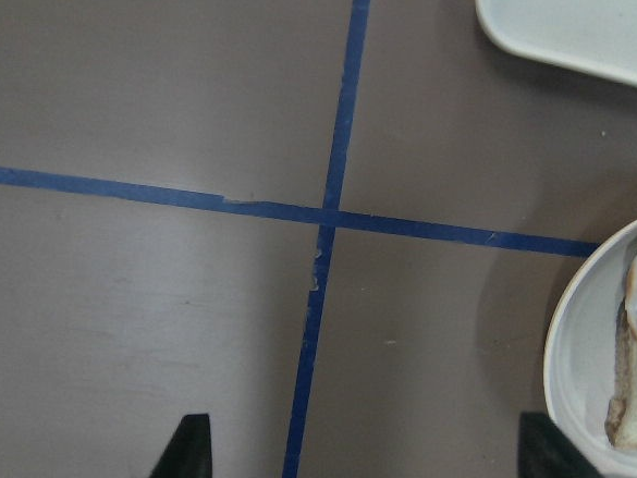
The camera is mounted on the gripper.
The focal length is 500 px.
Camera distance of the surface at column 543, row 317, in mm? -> 317 millimeters
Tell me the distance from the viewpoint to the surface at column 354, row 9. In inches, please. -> 11.0 inches
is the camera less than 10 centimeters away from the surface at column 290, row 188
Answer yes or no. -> No
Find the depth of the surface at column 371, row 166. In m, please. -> 0.296 meters
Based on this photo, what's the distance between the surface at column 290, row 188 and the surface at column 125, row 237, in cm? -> 10.2 centimeters
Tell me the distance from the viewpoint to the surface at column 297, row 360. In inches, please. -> 12.5 inches
